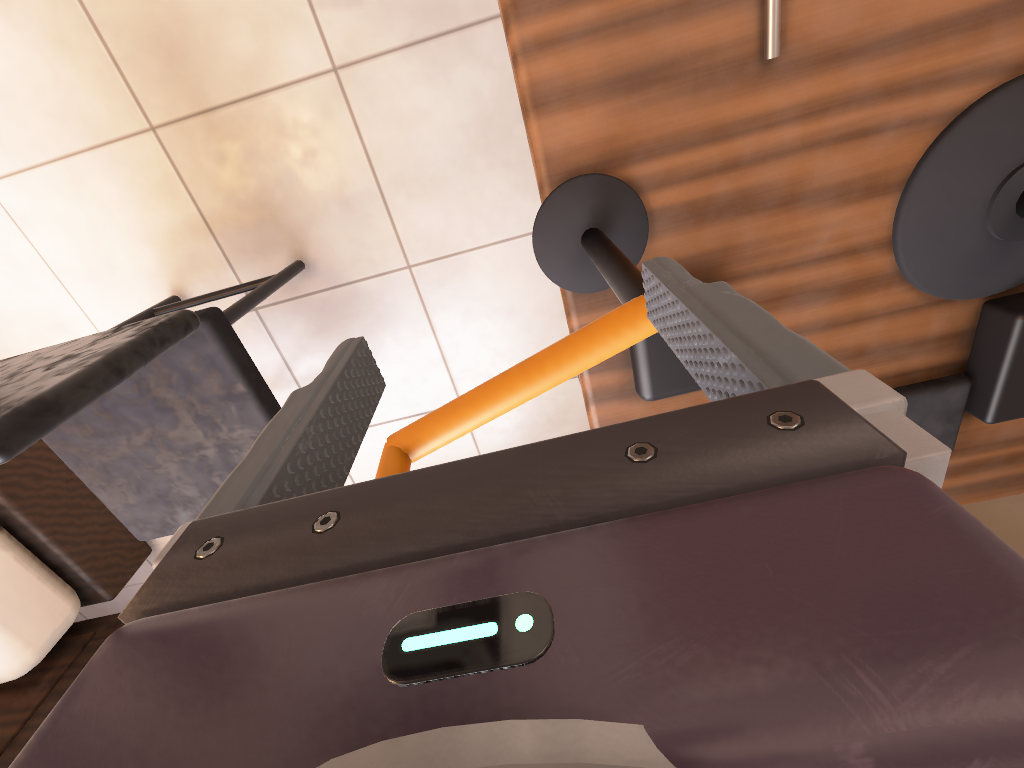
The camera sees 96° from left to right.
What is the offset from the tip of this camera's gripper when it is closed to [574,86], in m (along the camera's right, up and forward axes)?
(0.059, 0.245, 0.231)

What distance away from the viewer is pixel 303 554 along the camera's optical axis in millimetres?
69

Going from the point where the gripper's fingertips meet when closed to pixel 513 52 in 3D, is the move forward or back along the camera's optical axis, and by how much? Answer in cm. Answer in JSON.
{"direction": "forward", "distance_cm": 22.1}

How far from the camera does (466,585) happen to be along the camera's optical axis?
0.182ft

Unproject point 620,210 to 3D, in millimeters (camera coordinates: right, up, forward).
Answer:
(107, 171, 456)

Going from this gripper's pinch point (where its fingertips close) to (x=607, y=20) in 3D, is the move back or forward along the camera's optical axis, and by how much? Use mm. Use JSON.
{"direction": "forward", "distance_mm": 208}

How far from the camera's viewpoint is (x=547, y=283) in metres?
1.264

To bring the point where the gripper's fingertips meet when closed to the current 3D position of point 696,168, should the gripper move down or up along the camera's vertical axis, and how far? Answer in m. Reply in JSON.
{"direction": "up", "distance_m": 0.188}

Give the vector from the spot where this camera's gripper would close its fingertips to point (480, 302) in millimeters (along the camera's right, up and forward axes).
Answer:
(-85, 204, 1100)

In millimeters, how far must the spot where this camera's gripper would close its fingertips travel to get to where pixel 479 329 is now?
1152

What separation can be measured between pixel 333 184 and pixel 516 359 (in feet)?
2.160

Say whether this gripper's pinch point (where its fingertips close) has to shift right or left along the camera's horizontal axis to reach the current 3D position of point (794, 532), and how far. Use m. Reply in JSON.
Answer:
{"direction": "right", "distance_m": 0.033}

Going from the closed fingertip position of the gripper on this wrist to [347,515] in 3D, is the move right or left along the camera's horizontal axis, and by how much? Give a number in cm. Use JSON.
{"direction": "left", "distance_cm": 2.4}

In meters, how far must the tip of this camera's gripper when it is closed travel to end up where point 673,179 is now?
0.363

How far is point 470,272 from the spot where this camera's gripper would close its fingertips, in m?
1.099

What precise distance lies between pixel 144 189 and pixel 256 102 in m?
0.364

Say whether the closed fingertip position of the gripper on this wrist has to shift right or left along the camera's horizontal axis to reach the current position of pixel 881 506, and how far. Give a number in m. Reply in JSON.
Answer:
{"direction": "right", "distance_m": 0.043}

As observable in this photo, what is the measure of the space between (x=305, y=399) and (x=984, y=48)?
0.630 meters

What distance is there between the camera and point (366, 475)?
5.172 feet

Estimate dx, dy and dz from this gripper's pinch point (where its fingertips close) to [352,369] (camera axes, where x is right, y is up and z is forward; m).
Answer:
(-0.055, -0.017, -0.018)
